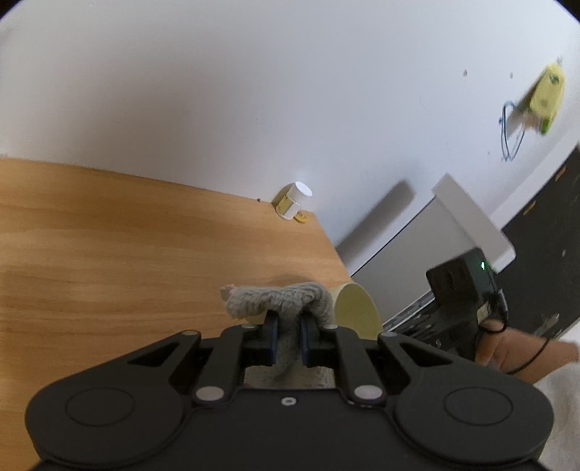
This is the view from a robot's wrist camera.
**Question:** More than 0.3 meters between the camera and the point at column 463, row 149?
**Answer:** Yes.

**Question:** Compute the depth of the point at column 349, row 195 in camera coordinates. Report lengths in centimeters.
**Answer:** It's about 65 centimeters away.

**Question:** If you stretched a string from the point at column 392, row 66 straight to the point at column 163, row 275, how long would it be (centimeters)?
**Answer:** I'd say 49 centimeters.

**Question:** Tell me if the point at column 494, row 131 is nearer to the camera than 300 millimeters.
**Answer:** No.

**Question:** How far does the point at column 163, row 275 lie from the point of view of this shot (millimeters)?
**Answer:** Approximately 305 millimeters.

